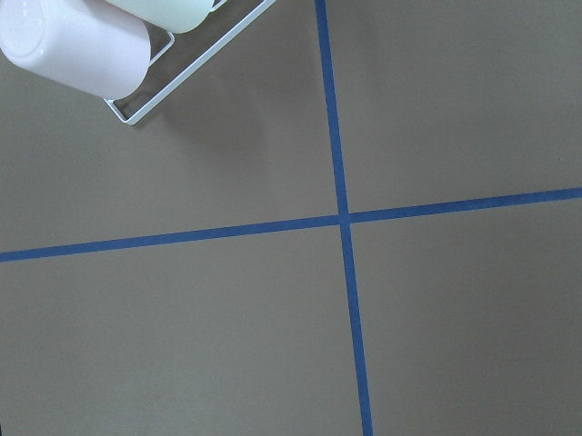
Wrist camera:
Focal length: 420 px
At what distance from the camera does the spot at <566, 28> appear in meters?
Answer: 0.391 m
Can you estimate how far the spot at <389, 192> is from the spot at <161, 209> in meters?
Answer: 0.231 m
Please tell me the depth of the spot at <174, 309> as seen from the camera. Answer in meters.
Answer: 0.438 m
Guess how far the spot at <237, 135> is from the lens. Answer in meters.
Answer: 0.424 m
